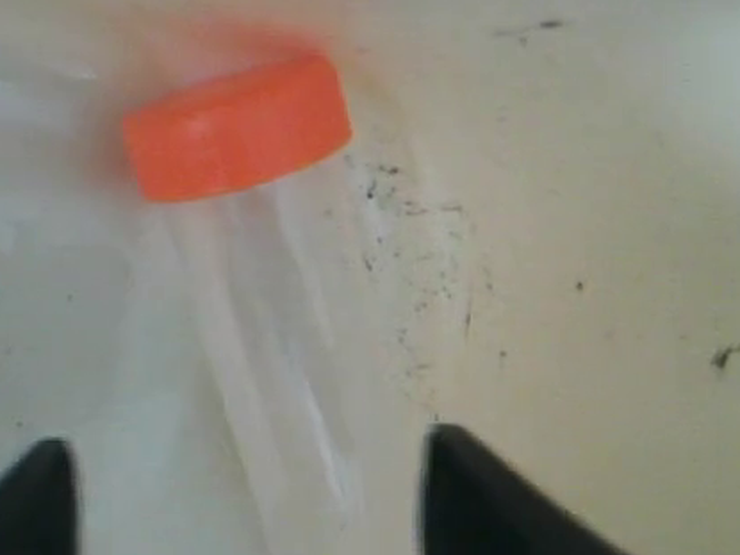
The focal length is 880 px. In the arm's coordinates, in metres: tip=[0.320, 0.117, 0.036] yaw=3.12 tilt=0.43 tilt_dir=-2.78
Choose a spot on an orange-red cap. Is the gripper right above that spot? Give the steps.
Orange-red cap: pixel (229, 134)
Going straight down, the gripper lands at: (157, 401)
Gap right in the picture ≈ 0.003 m
Gap up in the picture ≈ 0.048 m
Picture right, in the arm's axes = (cos(yaw), sin(yaw)) = (cos(3.12), sin(3.12)) = (-1.000, 0.022)
Picture up, in the arm's axes = (-sin(yaw), cos(yaw)) = (-0.022, -1.000)
Move = gap right · picture right + gap up · picture up = 0.003 · (-1.000, 0.022) + 0.048 · (-0.022, -1.000) = (-0.004, -0.048) m
Goal = tip + move = (0.320, 0.117) + (-0.004, -0.048) = (0.316, 0.069) m
Length of the move = √((-0.004)² + (-0.048)²) = 0.048 m
Lined up (within 0.02 m)? 0.048 ≥ 0.02, so no
